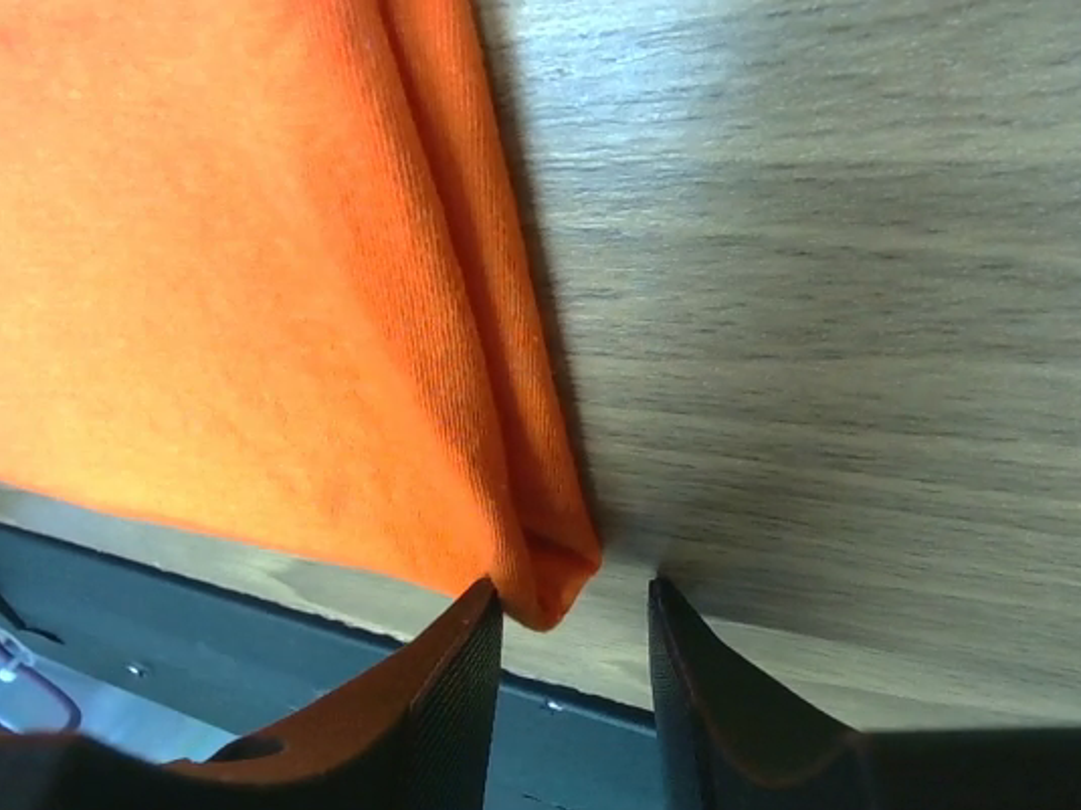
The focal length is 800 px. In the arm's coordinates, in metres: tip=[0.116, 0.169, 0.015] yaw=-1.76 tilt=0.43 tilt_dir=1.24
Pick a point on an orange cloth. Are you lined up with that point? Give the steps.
Orange cloth: pixel (245, 312)
Going straight down, the gripper lands at: (571, 593)
Gap right in the picture ~ -0.061 m
Gap up in the picture ~ 0.044 m
Picture right, in the arm's axes = (cos(yaw), sin(yaw)) = (cos(-1.76), sin(-1.76)) = (-0.188, -0.982)
Picture up, in the arm's axes = (-sin(yaw), cos(yaw)) = (0.982, -0.188)
Move = gap right * picture right + gap up * picture up = -0.061 * (-0.188, -0.982) + 0.044 * (0.982, -0.188) = (0.055, 0.052) m
New position = tip + move = (0.116, 0.169) + (0.055, 0.052) = (0.171, 0.221) m
Length of the move = sqrt(0.055**2 + 0.052**2) = 0.076 m
Lined up (within 0.02 m)? 0.076 >= 0.02, so no
